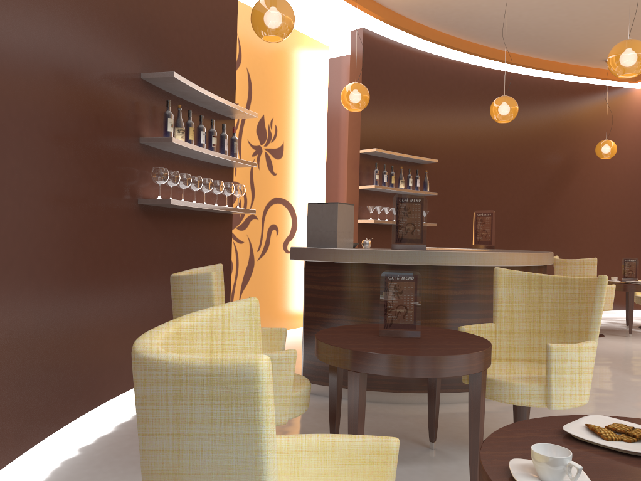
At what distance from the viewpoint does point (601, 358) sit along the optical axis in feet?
18.9

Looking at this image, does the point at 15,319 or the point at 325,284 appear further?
the point at 325,284

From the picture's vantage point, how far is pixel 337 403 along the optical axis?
3.03m

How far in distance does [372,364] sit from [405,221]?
190 cm

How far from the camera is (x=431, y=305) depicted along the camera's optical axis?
3.95 meters

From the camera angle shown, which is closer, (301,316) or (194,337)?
(194,337)

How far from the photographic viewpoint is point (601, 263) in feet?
30.0

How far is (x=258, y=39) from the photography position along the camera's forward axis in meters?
6.47

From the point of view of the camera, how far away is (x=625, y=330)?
25.4 feet

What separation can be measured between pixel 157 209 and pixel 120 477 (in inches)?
78.4

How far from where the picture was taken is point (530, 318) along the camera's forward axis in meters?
3.36

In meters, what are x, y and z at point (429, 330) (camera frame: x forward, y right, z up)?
(3.04, 0.59, -0.49)

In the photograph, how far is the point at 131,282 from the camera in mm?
3781

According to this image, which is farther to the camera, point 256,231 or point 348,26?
point 348,26

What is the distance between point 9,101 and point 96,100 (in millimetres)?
874

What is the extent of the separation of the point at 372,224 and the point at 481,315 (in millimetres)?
3193

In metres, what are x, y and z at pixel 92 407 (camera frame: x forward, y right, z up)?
(3.35, -1.37, -1.01)

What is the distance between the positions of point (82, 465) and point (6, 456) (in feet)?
1.26

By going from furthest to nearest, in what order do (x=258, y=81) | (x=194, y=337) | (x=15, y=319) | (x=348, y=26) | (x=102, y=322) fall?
(x=348, y=26)
(x=258, y=81)
(x=102, y=322)
(x=15, y=319)
(x=194, y=337)

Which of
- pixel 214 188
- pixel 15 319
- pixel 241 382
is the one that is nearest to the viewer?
pixel 241 382

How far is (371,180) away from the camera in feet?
23.2

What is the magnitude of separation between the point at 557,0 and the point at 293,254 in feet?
15.5

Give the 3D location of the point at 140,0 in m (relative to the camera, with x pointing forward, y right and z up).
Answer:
(3.80, -1.23, 1.64)
